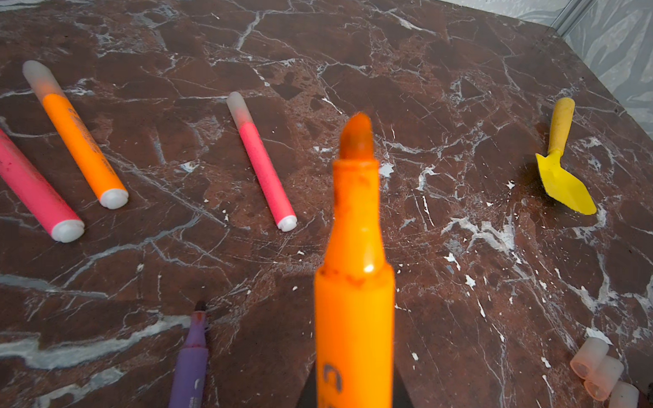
The distance from the uncapped orange pen seen at column 356, row 272 to the spot at pixel column 152, row 343 is 0.178 metres.
Compared with the uncapped orange pen seen at column 356, row 272, the spot at pixel column 454, row 140 is farther from the lens by 0.281 metres.
The offset in depth of the spot at pixel column 308, row 266 relative to the spot at pixel column 147, row 353 is 0.043 metres.
Taking depth into account, the spot at pixel column 308, row 266 and the spot at pixel column 20, row 317 are 0.159 metres apart.
